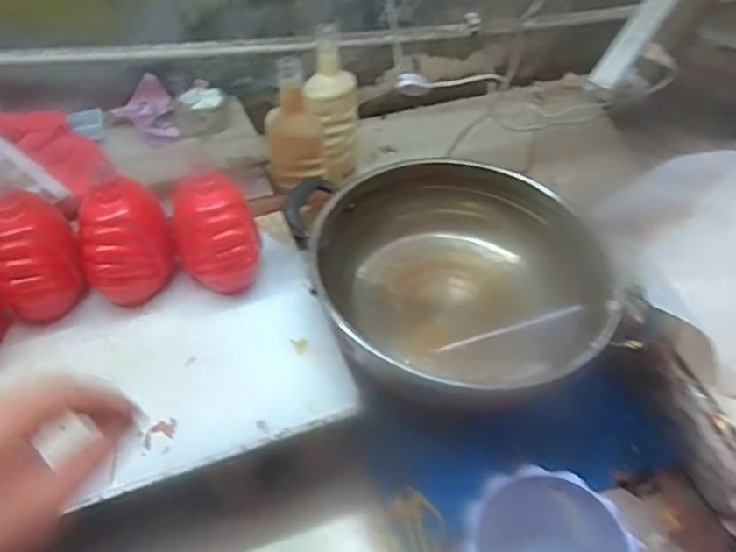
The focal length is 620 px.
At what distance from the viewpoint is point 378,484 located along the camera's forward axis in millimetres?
684

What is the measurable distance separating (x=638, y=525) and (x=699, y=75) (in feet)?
2.549

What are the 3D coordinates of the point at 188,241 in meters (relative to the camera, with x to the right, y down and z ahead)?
(-0.195, -0.038, 0.674)

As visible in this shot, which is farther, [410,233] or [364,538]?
[410,233]

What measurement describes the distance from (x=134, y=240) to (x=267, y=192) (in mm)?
226

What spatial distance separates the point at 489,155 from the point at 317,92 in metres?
0.352

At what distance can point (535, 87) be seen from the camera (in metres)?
1.289

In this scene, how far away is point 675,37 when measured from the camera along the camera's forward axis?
39.61 inches

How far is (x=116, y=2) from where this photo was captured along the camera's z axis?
0.860 metres

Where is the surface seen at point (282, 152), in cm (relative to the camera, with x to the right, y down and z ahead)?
(-11.5, -16.6, 83.3)

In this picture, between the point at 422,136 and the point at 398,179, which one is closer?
the point at 398,179

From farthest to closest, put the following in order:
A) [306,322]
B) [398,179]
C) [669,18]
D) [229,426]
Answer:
[669,18] > [398,179] > [306,322] > [229,426]

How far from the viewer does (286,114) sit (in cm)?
81.9

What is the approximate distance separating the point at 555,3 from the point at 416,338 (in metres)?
0.796

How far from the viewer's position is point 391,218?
31.31 inches

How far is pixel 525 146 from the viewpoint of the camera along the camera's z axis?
3.628 feet

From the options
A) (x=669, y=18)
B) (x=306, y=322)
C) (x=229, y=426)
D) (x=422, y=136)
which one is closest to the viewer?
(x=229, y=426)

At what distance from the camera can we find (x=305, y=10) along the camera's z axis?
999mm

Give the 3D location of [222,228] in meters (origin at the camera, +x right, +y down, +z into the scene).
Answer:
(-0.156, -0.051, 0.665)

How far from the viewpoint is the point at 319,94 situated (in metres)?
0.898

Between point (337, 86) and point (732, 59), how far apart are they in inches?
26.31

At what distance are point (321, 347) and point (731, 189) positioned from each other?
602mm

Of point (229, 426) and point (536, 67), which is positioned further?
point (536, 67)
